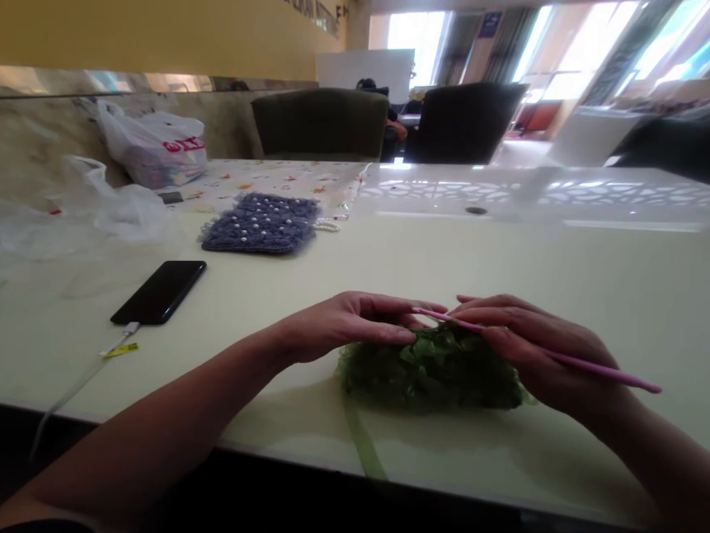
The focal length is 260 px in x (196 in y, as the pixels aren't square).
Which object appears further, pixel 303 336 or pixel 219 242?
pixel 219 242

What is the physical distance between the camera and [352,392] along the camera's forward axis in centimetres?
22.7

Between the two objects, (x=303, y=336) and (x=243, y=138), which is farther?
(x=243, y=138)

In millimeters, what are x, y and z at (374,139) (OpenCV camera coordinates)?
(90, -865, 1396)

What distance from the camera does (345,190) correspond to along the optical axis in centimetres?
82.4

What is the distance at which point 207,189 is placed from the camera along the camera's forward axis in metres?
0.826

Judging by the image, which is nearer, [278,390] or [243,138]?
[278,390]

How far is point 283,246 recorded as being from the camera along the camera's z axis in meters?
0.482

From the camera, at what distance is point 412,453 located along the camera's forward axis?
219mm

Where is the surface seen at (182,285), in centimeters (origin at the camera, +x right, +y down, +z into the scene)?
(-28.5, 4.2, 39.5)

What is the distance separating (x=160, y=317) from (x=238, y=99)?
1.669m

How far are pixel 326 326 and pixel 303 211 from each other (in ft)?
1.585

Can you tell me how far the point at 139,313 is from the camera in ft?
1.106

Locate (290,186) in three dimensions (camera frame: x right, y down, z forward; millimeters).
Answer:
(-220, -352, 864)

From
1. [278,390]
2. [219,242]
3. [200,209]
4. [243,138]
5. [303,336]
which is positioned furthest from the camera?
[243,138]

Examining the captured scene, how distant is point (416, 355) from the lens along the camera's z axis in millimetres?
203

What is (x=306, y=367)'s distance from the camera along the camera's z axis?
10.83 inches

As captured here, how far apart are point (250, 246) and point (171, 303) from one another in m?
0.190

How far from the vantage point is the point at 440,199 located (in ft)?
17.832

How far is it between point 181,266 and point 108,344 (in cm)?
19.4

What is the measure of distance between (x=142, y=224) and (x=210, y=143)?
1.065 metres

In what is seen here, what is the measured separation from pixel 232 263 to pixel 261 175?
2.267ft

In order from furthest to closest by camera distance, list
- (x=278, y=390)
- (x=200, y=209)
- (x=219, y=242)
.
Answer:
(x=200, y=209)
(x=219, y=242)
(x=278, y=390)
